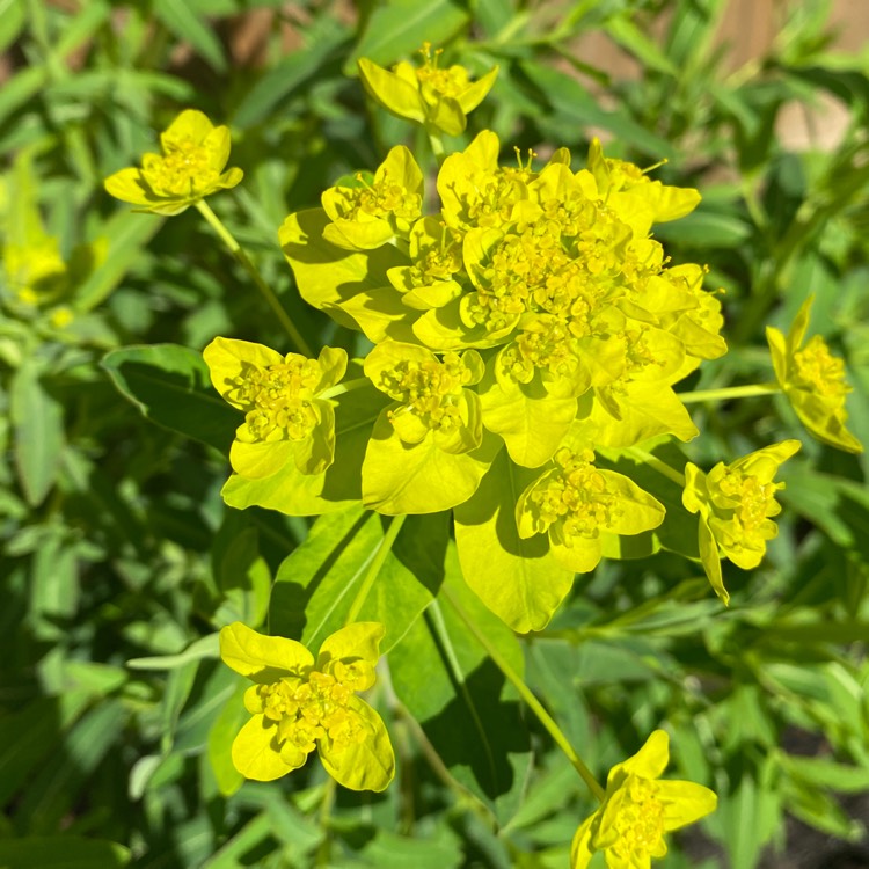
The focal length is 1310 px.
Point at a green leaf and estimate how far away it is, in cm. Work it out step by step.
Pixel: (466, 696)
Opposite edges: (450, 548), (505, 819)
Span in the image = √((505 - 450)² + (819 - 548)²) = 277 px
Real span ≈ 3.5 cm
Distance from the camera = focal length × real span / span in the image = 1310 × 3.5 / 277 = 16.6 cm
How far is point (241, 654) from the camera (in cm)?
13.9
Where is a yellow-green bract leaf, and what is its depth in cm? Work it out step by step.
Pixel: (505, 553)
Opposite edges: (484, 476), (533, 629)
Span in the image = √((533 - 484)² + (629 - 476)²) = 161 px
Real span ≈ 1.8 cm
Distance from the camera = focal length × real span / span in the image = 1310 × 1.8 / 161 = 14.6 cm
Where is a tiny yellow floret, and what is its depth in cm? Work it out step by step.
Pixel: (311, 706)
Opposite edges: (225, 627), (389, 780)
Span in the image = √((389 - 225)² + (780 - 627)²) = 224 px
Real span ≈ 2.4 cm
Distance from the camera = focal length × real span / span in the image = 1310 × 2.4 / 224 = 14.0 cm
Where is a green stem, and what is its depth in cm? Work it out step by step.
Pixel: (528, 699)
Opposite edges: (443, 585), (605, 796)
Span in the image = √((605 - 443)² + (796 - 585)²) = 266 px
Real span ≈ 3.0 cm
Distance from the camera = focal length × real span / span in the image = 1310 × 3.0 / 266 = 14.8 cm
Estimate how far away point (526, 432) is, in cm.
14.2
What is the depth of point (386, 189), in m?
0.149
